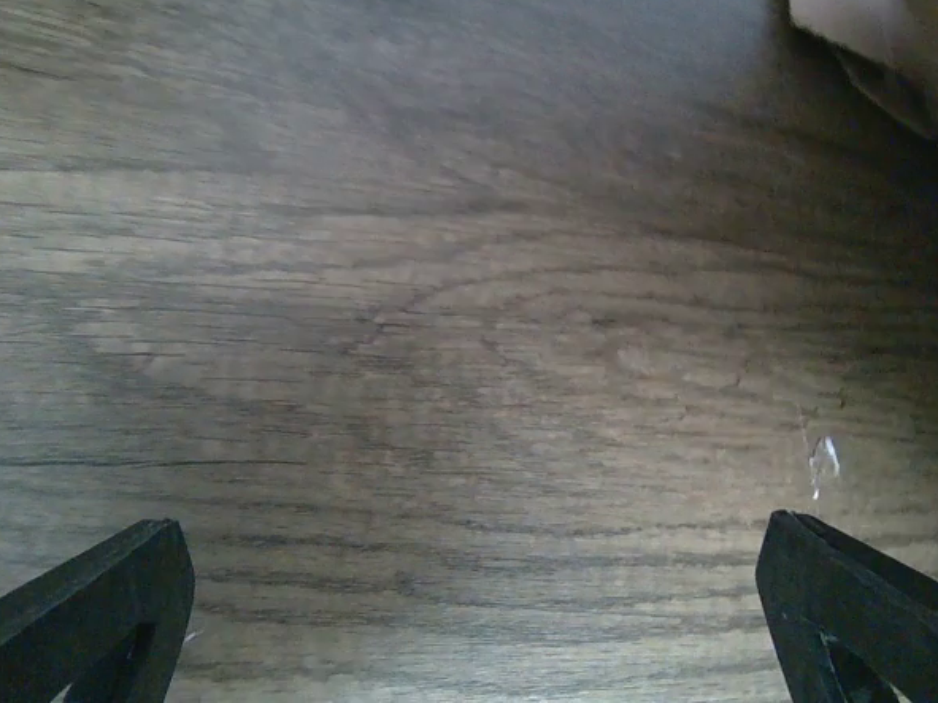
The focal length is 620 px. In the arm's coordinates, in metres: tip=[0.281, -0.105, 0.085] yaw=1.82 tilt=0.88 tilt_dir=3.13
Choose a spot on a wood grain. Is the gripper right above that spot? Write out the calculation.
Wood grain: pixel (456, 275)
Spot straight below the gripper: (391, 571)
Error right in the image ≈ 0.016 m
Error up in the image ≈ 0.088 m
Image right, in the arm's axes = (cos(yaw), sin(yaw)) = (cos(1.82), sin(1.82)) = (-0.247, 0.969)
Image up, in the arm's axes = (-sin(yaw), cos(yaw)) = (-0.969, -0.247)
Move = error right * image right + error up * image up = 0.016 * (-0.247, 0.969) + 0.088 * (-0.969, -0.247) = (-0.089, -0.006) m
Target = tip + move = (0.281, -0.105) + (-0.089, -0.006) = (0.192, -0.111) m
Length of the move = sqrt((-0.089)^2 + (-0.006)^2) = 0.089 m
Lined up (within 0.02 m)? 0.089 >= 0.02, so no
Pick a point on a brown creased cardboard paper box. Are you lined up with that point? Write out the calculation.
Brown creased cardboard paper box: pixel (889, 0)
Spot straight below the gripper: (391, 571)
Error right in the image ≈ 0.237 m
Error up in the image ≈ 0.268 m
Image right, in the arm's axes = (cos(yaw), sin(yaw)) = (cos(1.82), sin(1.82)) = (-0.247, 0.969)
Image up, in the arm's axes = (-sin(yaw), cos(yaw)) = (-0.969, -0.247)
Move = error right * image right + error up * image up = 0.237 * (-0.247, 0.969) + 0.268 * (-0.969, -0.247) = (-0.318, 0.163) m
Target = tip + move = (0.281, -0.105) + (-0.318, 0.163) = (-0.037, 0.058) m
Length of the move = sqrt((-0.318)^2 + 0.163^2) = 0.357 m
Lined up (within 0.02 m)? 0.357 >= 0.02, so no
